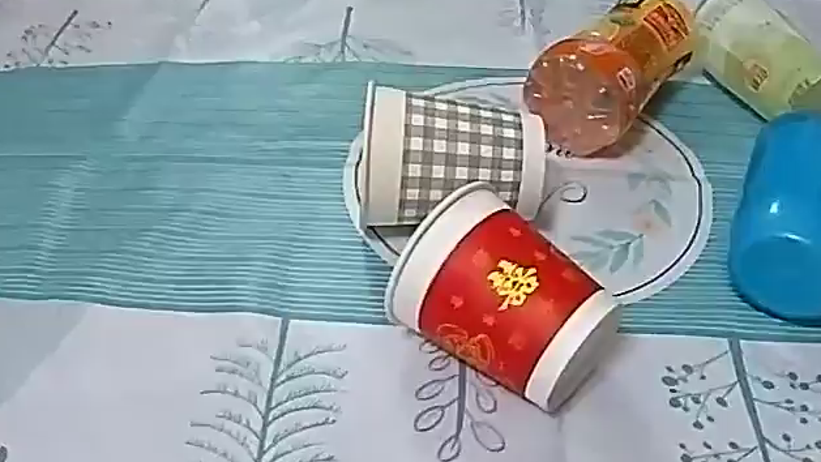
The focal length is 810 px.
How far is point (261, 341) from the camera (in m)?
0.356
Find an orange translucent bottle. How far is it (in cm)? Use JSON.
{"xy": [610, 71], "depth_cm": 41.1}
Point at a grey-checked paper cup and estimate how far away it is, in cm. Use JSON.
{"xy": [453, 162], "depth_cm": 36.4}
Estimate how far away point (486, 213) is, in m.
0.316
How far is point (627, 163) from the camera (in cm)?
44.3
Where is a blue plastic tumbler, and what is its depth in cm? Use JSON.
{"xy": [803, 218], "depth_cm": 33.0}
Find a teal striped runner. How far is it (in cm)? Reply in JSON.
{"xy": [92, 199], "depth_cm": 43.1}
